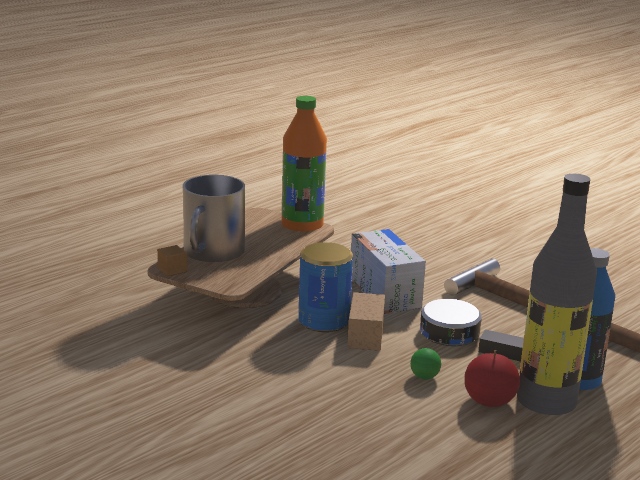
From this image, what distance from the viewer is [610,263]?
1.767 m

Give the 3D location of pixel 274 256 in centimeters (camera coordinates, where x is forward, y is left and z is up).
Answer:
(157.2, 6.7, -2.4)

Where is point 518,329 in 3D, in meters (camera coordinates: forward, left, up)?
(1.545, -0.285, -0.129)

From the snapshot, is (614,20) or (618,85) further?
(614,20)

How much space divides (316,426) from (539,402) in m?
0.281

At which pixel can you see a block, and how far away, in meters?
(172, 260), 1.492 meters

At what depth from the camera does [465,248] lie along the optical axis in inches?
71.00

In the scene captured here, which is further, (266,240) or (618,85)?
(618,85)

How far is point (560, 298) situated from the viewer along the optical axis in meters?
1.277

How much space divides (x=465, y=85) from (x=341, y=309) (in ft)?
4.536

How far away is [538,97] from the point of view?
2.672 meters

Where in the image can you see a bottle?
(559, 309)

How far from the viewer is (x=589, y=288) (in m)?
1.281

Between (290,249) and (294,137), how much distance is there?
0.551 feet

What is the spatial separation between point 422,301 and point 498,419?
0.303 metres

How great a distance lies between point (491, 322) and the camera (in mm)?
1562

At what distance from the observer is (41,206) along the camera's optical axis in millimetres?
1910

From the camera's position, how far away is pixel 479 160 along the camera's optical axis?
2219 millimetres

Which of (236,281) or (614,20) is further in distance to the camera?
(614,20)
